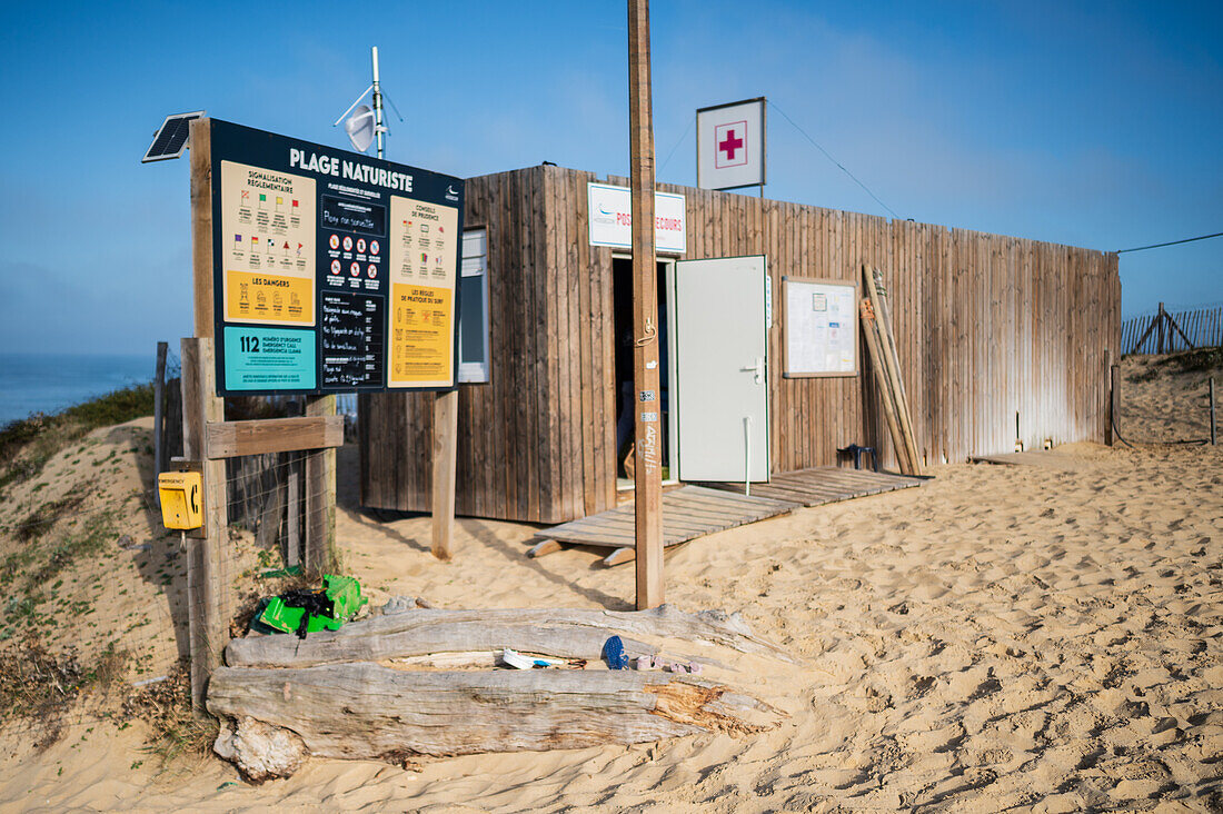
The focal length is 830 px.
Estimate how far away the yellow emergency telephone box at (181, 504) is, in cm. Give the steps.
Edge pixels: (181, 471), (181, 529)
Actual size ~ 31.9 cm
Size in pixels = 529 - 471 = 58 px
Distance = focal length * actual size / size in pixels = 830 * 31.9 / 58 = 456.5 cm
